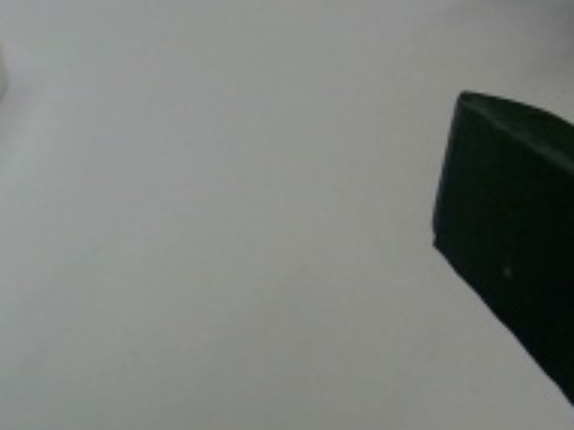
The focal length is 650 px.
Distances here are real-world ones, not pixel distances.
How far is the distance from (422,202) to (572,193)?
21.3 centimetres

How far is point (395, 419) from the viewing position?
8.79 inches

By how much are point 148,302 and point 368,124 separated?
151 millimetres

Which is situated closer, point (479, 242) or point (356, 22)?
point (479, 242)

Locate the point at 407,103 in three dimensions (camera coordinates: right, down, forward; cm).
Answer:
(5.9, -5.7, 34.9)

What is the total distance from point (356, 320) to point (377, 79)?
0.524 feet

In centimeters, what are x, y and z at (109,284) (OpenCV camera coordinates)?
(-6.6, 2.6, 23.8)

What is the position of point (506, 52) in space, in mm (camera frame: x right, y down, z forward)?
(122, -94, 400)

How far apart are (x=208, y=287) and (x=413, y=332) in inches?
2.90

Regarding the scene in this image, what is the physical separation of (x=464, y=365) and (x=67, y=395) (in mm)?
134

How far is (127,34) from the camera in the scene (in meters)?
0.36

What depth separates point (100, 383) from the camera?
0.21 m

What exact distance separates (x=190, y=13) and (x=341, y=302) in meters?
0.21

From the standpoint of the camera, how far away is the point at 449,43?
1.309 feet

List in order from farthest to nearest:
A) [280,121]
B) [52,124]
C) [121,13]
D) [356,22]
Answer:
[356,22], [121,13], [280,121], [52,124]

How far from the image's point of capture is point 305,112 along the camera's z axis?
0.33 metres

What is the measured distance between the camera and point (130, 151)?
290 mm

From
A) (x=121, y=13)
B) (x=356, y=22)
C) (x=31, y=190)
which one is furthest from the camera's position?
(x=356, y=22)

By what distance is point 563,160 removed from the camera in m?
0.09

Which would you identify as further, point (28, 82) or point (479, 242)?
point (28, 82)

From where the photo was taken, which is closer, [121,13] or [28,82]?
[28,82]

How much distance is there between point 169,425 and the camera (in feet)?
0.68

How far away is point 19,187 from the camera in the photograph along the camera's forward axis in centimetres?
26.3
